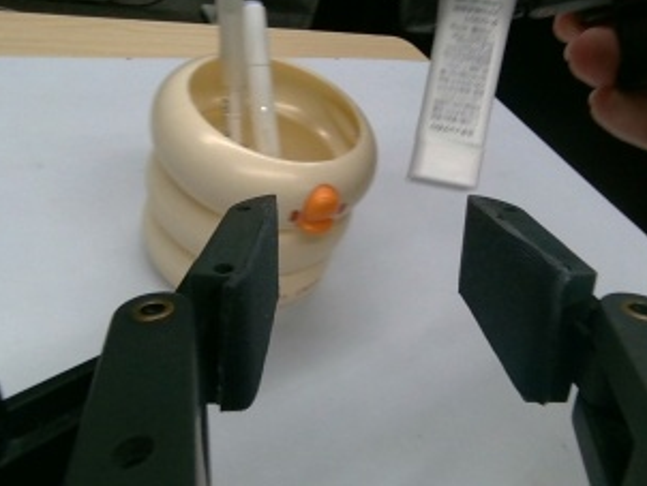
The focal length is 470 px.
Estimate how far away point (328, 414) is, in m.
0.222
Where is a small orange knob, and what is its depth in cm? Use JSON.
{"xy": [322, 208], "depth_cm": 18.4}
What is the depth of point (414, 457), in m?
0.222
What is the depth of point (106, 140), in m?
0.290
